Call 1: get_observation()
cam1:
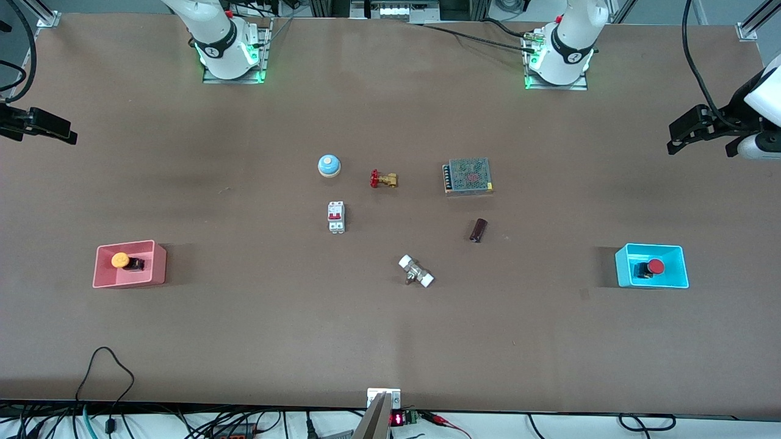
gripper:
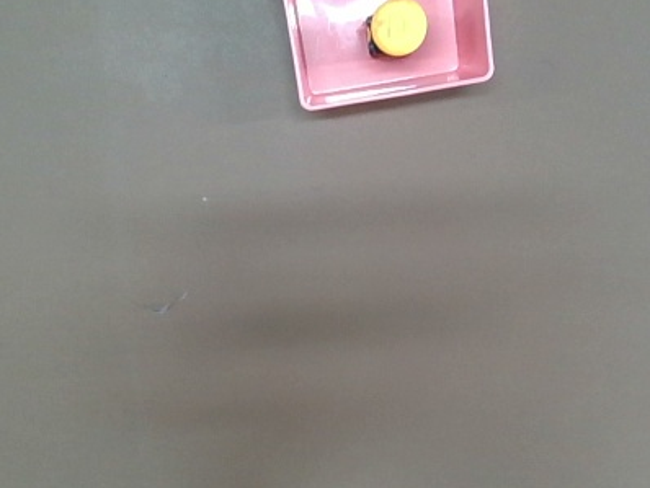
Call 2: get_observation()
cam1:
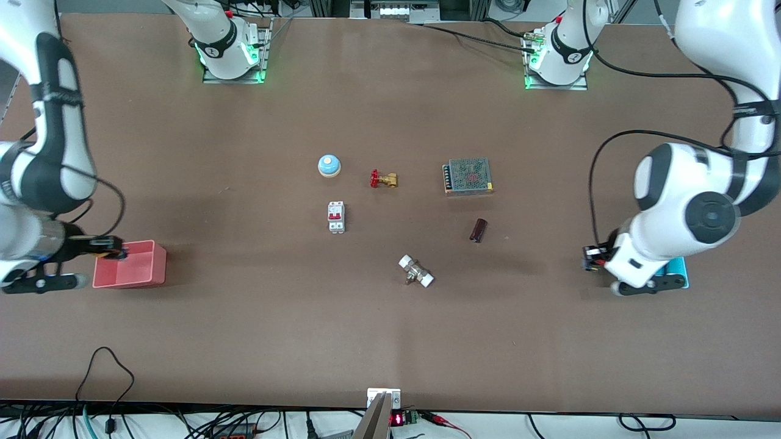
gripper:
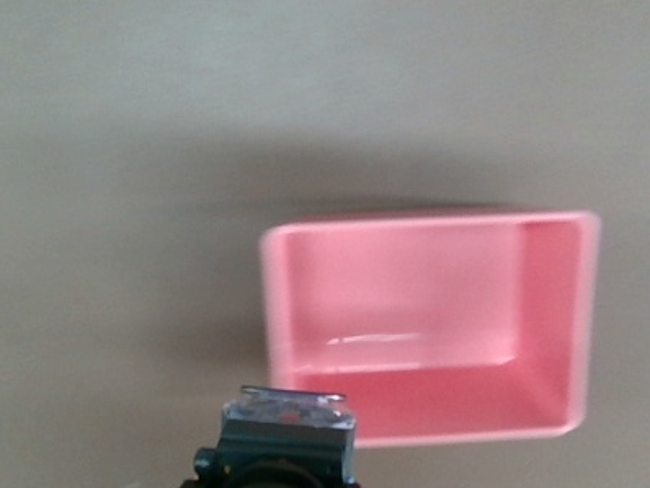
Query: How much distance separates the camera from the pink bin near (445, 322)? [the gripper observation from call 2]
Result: About 0.360 m
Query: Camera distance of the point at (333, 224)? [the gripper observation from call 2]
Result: About 0.282 m
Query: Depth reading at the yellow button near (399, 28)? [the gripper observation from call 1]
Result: About 0.455 m
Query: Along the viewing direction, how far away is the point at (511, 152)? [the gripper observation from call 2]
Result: About 0.344 m
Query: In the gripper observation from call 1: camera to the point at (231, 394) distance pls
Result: About 0.598 m
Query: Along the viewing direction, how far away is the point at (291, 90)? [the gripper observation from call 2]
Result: About 0.331 m
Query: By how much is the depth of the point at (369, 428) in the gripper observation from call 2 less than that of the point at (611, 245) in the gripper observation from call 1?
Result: 0.266 m
